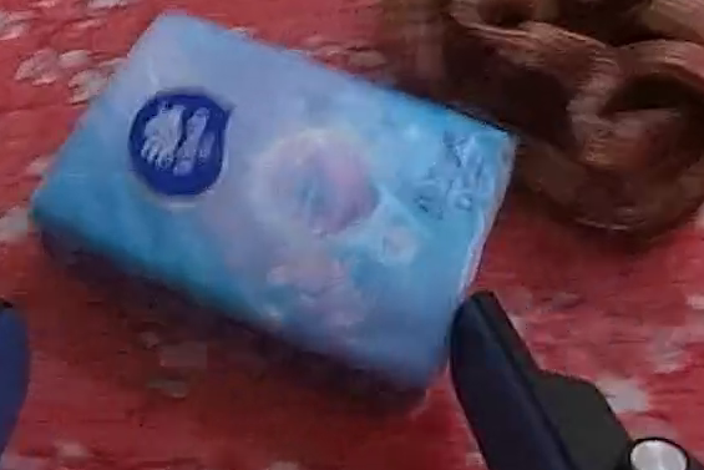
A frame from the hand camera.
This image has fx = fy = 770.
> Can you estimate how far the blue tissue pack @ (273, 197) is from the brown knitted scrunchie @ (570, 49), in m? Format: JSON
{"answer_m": 0.065}
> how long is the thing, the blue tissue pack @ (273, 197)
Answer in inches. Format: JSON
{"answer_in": 2.9}
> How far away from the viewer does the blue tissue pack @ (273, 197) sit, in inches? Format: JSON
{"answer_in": 5.0}
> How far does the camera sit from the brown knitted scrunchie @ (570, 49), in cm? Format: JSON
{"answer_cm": 13.8}
